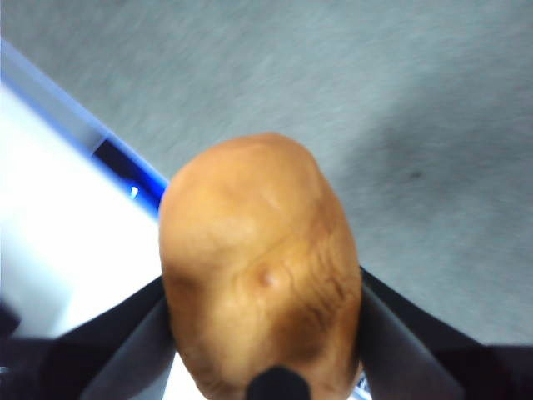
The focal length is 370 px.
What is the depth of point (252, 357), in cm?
8.6
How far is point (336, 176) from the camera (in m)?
0.296
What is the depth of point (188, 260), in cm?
8.8
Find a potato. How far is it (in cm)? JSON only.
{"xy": [259, 291], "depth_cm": 8.6}
